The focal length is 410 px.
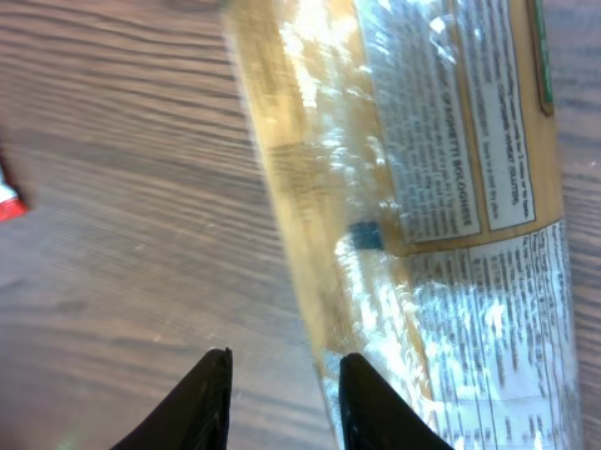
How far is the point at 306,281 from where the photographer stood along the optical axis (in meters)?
0.159

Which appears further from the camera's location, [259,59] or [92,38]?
[92,38]

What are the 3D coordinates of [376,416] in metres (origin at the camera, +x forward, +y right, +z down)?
(0.064, 0.012, 0.030)

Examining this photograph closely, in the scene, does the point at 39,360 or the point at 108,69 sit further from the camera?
the point at 39,360

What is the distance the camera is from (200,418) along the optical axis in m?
0.069

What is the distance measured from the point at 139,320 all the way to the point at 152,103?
0.110 meters

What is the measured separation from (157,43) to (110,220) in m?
0.086

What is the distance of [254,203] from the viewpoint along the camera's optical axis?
0.159 meters

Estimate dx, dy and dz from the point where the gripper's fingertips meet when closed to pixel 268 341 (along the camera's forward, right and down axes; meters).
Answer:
(0.083, -0.011, 0.017)

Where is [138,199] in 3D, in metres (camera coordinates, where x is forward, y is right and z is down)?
(0.181, -0.073, -0.012)

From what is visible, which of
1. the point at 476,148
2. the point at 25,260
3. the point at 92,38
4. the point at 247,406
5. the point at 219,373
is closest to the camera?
the point at 219,373

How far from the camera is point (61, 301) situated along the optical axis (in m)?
0.225

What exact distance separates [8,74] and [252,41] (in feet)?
0.437

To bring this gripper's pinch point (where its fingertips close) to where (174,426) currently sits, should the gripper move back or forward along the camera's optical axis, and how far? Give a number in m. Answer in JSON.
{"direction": "back", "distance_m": 0.035}

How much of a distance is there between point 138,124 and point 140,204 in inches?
1.40

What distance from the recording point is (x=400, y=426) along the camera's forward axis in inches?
2.41

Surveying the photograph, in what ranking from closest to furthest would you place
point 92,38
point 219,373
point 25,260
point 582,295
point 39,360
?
point 219,373 → point 582,295 → point 92,38 → point 25,260 → point 39,360

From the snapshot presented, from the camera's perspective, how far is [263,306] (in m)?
0.174

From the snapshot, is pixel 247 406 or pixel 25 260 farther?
pixel 25 260

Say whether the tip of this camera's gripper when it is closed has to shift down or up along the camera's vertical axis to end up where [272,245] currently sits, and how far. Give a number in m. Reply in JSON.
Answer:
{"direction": "up", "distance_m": 0.026}

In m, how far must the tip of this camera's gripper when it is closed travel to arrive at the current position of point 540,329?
0.073

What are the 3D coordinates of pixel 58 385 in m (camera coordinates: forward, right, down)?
(0.254, -0.155, 0.103)

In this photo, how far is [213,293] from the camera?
0.595 ft

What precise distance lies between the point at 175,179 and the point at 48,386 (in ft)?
0.627

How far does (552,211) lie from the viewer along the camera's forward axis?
0.109 m

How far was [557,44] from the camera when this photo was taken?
11.0 centimetres

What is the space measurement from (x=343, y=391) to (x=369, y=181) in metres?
0.062
